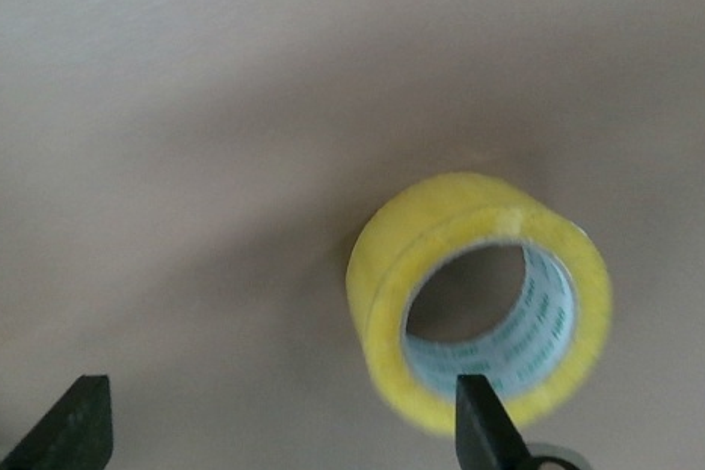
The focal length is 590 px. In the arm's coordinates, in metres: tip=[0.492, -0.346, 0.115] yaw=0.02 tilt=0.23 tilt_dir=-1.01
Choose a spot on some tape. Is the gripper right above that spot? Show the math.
Tape: at (438, 236)
Spot straight below the gripper: (269, 230)
Error right in the picture ≈ 0.065 m
Error up in the picture ≈ 0.013 m
Picture right, in the arm's axes = (cos(yaw), sin(yaw)) = (cos(0.02), sin(0.02)) = (1.000, 0.020)
Picture up, in the arm's axes = (-sin(yaw), cos(yaw)) = (-0.020, 1.000)
Move = error right × picture right + error up × picture up = 0.065 × (1.000, 0.020) + 0.013 × (-0.020, 1.000) = (0.065, 0.014) m
Target = tip + move = (0.492, -0.346) + (0.065, 0.014) = (0.557, -0.332) m
Length of the move = √(0.065² + 0.014²) = 0.066 m
Lined up (within 0.02 m)? 0.066 ≥ 0.02, so no
